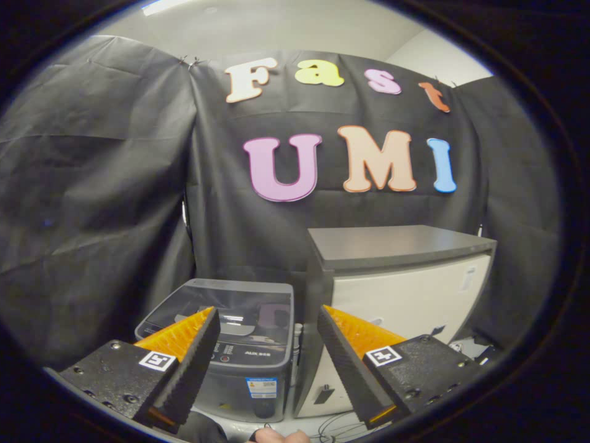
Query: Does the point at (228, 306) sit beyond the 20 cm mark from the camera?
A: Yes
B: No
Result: A
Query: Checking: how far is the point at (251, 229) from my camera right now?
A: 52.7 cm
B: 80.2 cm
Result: B
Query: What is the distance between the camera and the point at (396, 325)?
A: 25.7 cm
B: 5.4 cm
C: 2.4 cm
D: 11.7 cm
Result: A
